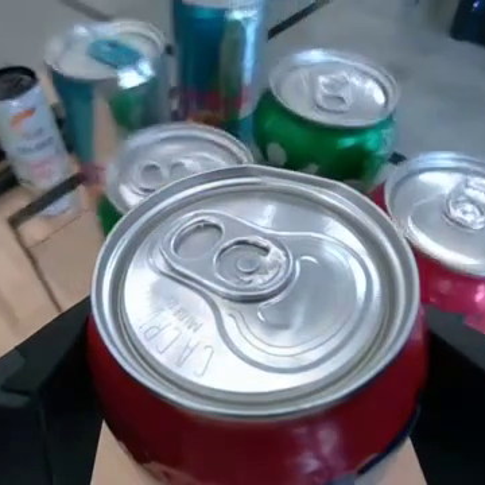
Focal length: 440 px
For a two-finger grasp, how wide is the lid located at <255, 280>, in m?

That'd be about 0.058m.

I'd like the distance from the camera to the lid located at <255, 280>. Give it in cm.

7.9cm.

